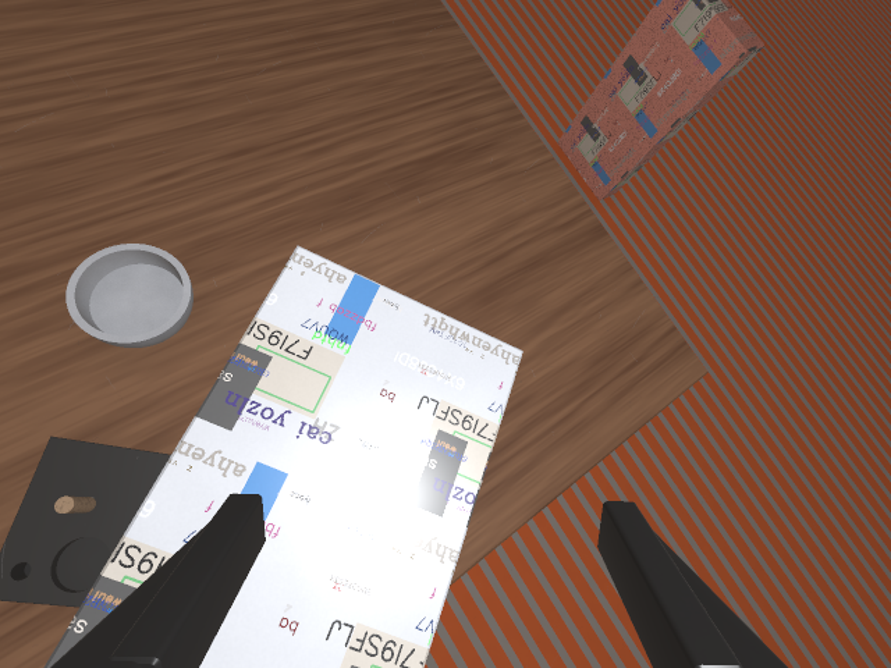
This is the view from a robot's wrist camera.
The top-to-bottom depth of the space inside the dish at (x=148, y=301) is 18 mm.
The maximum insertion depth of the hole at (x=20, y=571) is 14 mm.
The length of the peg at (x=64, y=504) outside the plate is 29 mm.
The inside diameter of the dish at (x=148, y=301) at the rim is 63 mm.
